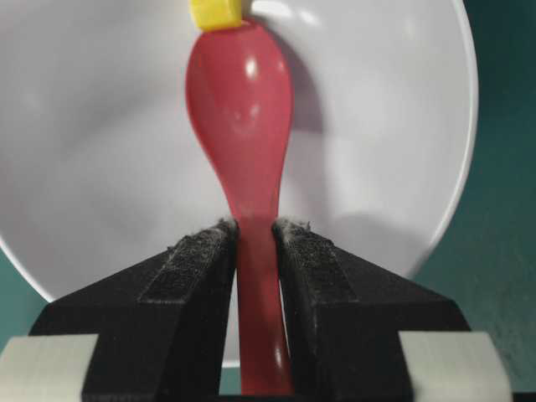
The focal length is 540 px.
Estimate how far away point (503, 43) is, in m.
0.199
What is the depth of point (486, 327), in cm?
22.0
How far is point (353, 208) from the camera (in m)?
0.195
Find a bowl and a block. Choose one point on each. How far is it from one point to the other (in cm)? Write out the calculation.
Bowl: pixel (101, 167), depth ≈ 20.5 cm
Block: pixel (215, 12), depth ≈ 18.7 cm
Gap across the image ≈ 6.9 cm
Depth gap = 20.5 - 18.7 = 1.8 cm
Distance = sqrt(gap across the image^2 + depth gap^2) = sqrt(6.9^2 + 1.8^2) = 7.1 cm
